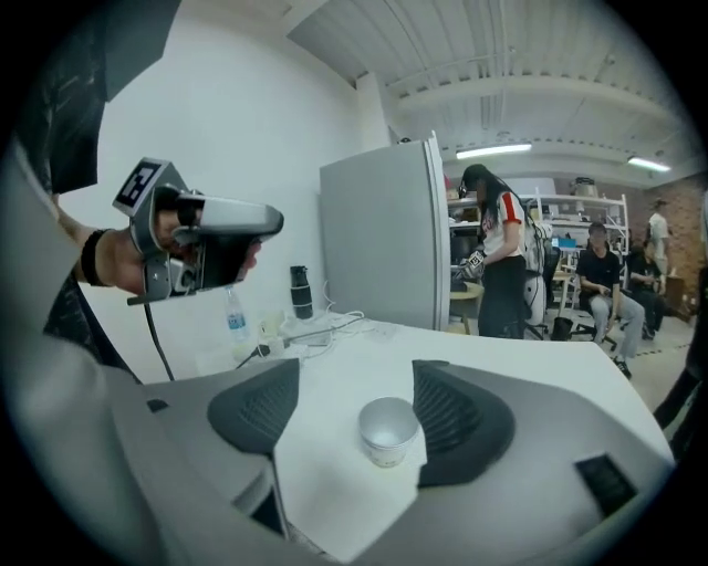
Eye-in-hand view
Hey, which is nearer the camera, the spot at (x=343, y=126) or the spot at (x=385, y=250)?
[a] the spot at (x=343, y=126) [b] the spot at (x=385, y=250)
[b]

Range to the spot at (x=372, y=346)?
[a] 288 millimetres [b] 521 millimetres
[b]

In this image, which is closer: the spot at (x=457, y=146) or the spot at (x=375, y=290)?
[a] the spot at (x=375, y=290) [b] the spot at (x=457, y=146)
[a]

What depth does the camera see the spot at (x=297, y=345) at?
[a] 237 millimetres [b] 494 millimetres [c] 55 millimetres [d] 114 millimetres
[b]

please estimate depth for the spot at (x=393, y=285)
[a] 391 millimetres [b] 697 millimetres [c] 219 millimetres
[b]

